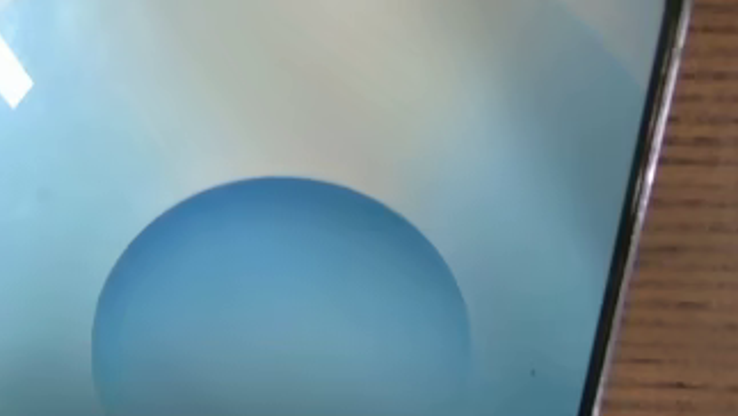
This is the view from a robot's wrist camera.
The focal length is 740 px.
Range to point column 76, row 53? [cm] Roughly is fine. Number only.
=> 7
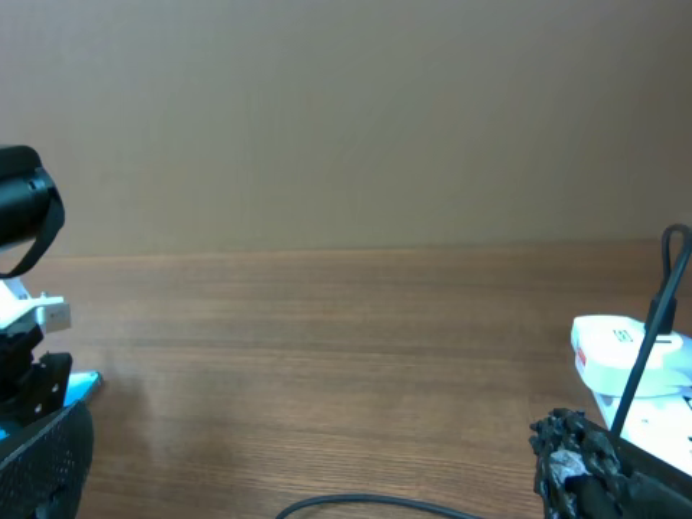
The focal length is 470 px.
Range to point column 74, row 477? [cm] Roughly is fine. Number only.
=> 8
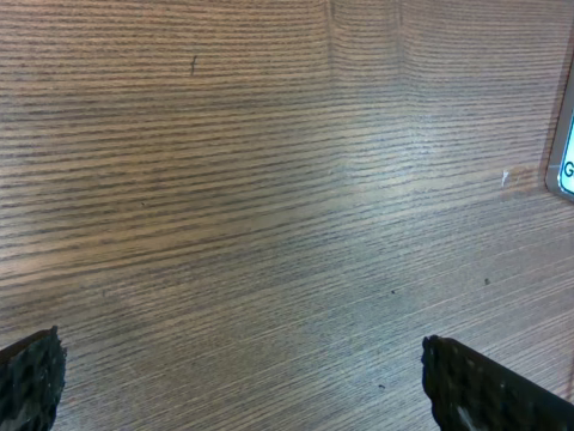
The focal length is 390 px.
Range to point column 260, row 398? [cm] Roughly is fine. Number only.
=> 15
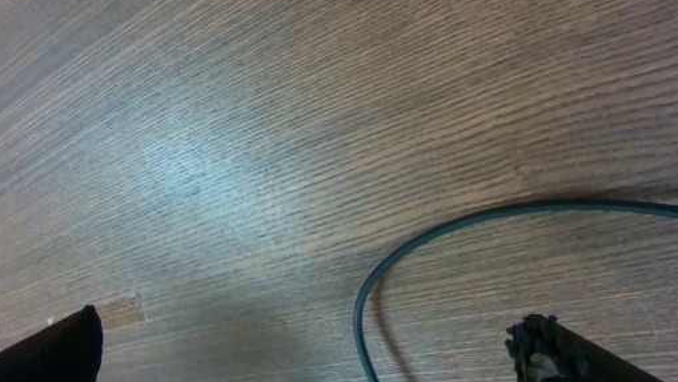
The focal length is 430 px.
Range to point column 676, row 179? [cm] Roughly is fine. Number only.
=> 16
